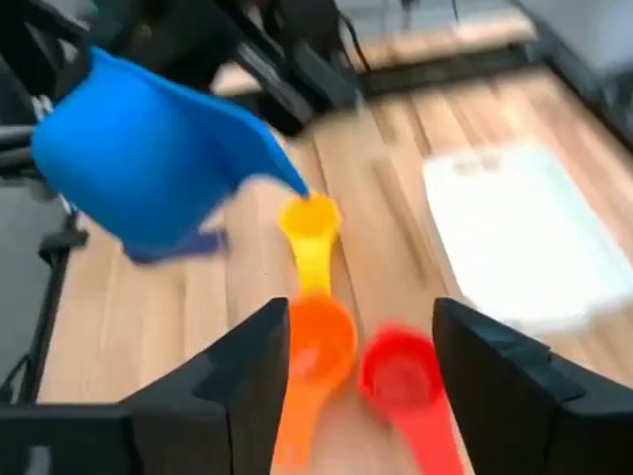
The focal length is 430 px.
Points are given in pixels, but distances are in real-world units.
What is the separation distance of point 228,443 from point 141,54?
19.2cm

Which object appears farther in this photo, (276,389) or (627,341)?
(627,341)

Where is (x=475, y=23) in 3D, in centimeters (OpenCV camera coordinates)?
(28.4, -38.3, 75.4)

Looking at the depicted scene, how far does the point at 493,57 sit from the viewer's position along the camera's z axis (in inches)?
26.50

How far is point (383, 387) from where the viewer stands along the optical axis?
1.268 feet

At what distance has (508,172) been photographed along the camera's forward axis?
0.476 m

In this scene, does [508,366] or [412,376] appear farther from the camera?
[412,376]

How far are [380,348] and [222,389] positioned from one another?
0.338 meters

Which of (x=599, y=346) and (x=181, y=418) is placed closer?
(x=181, y=418)

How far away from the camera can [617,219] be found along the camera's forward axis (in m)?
0.477

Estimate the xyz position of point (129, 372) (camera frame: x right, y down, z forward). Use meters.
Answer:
(-0.185, 0.135, 0.425)

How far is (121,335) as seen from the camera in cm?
45.1

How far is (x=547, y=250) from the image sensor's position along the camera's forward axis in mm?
460

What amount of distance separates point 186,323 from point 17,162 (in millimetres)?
398

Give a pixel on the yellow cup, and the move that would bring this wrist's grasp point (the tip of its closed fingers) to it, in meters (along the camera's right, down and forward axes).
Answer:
(309,227), offset (-0.021, -0.031, 0.389)

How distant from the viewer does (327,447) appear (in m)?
0.363

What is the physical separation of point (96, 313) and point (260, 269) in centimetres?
18.5

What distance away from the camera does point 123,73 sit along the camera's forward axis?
144mm
